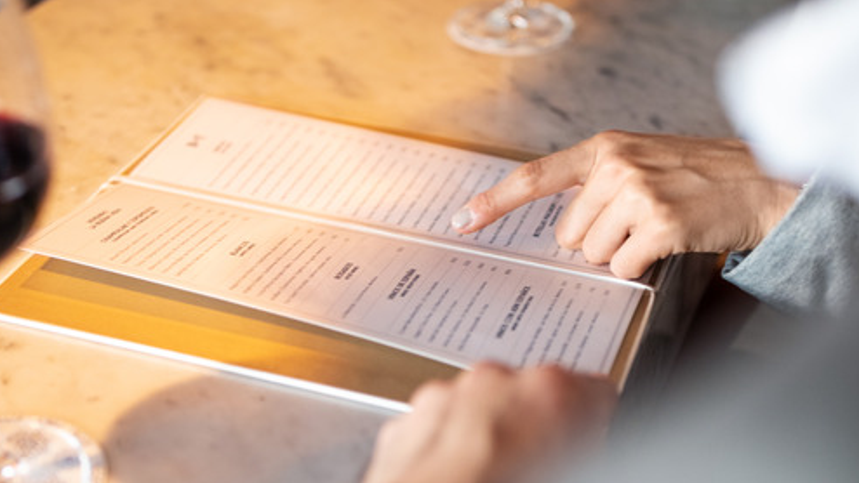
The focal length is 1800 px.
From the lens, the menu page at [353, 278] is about 80.0 centimeters away.
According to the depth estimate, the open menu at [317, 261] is 81.3 centimeters from the camera.
